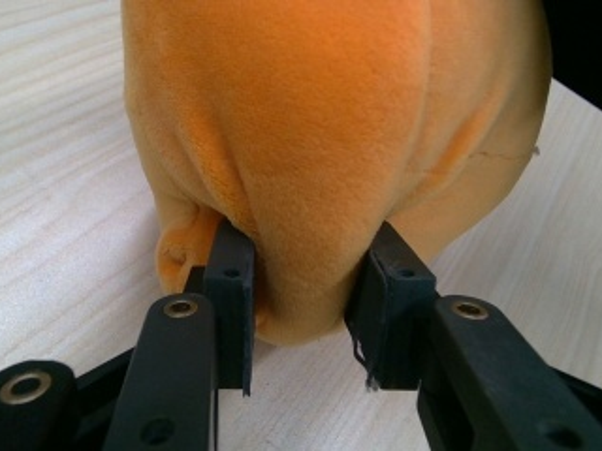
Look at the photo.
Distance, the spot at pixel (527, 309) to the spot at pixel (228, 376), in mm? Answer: 171 millimeters
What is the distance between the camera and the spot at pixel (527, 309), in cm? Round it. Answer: 20 centimeters
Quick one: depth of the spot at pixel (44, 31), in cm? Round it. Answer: 19 centimeters
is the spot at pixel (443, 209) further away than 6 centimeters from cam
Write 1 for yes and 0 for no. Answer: 1
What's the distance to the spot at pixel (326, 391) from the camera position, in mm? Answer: 142 millimeters
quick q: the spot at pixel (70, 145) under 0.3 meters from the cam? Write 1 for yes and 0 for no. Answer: 1
